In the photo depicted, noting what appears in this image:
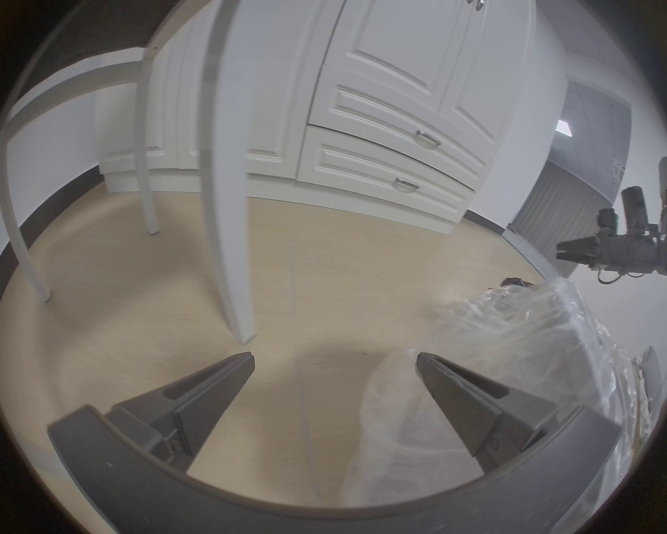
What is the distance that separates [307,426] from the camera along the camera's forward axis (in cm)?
17.0

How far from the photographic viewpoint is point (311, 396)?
20.0 centimetres

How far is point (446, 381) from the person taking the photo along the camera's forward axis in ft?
0.204

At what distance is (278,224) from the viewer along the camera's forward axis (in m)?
0.480

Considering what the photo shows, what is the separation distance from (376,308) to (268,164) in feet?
1.697

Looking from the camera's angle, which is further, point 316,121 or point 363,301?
point 316,121

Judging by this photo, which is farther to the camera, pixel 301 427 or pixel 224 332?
pixel 224 332

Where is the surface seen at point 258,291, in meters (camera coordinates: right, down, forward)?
(-0.130, 0.042, 0.302)

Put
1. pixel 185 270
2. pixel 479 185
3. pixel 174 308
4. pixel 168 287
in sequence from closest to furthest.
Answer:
1. pixel 174 308
2. pixel 168 287
3. pixel 185 270
4. pixel 479 185

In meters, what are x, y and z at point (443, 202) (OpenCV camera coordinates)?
(0.492, -0.287, 0.691)

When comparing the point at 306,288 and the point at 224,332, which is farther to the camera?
the point at 306,288

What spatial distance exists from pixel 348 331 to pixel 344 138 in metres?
0.536

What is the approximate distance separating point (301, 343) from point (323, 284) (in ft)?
0.436

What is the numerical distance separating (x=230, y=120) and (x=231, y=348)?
0.835 feet

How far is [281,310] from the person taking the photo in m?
0.287

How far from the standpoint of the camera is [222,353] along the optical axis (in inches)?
8.15

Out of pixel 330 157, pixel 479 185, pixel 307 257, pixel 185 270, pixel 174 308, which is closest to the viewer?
pixel 174 308

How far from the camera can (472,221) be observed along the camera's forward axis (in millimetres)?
1480

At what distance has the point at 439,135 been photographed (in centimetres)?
48.5

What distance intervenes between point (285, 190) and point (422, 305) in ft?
1.789

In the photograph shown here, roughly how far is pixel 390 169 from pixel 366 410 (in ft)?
2.200

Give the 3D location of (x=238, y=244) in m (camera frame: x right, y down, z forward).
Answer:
(-0.075, -0.018, 0.134)

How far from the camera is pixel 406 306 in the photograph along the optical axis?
0.371m
